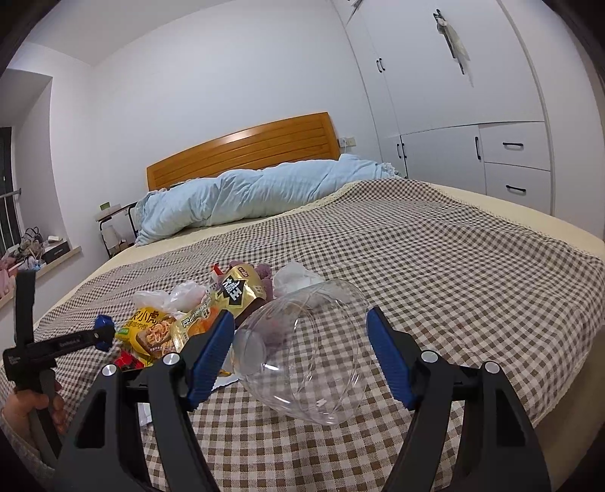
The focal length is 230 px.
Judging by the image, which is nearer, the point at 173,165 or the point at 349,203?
the point at 349,203

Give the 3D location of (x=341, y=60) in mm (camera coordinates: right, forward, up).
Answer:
(390, 1674, 1843)

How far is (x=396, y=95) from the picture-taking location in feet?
4.52

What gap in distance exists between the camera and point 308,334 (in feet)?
0.48

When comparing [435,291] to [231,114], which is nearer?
[435,291]

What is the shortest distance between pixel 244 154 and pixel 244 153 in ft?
0.04

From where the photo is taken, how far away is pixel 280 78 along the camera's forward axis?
169.4cm

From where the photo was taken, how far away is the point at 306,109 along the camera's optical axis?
1.82m

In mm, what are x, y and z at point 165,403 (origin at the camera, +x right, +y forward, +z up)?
(-38, 47, -43)

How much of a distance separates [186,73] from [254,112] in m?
0.86

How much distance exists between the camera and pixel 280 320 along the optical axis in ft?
0.51

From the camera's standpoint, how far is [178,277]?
50.3 cm

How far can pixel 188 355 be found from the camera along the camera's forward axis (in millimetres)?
72

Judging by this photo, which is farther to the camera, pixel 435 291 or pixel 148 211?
pixel 148 211

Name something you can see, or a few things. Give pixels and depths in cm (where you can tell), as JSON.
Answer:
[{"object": "light-blue duvet", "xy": [257, 193], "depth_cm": 89.8}, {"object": "wooden headboard", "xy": [246, 148], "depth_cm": 181.4}, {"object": "clear plastic bottle", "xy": [303, 360]}, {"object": "yellow bag", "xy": [149, 322], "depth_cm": 25.8}]

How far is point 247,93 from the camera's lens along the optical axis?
1.71 m

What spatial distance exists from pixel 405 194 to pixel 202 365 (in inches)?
29.12

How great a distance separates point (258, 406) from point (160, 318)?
0.19 m
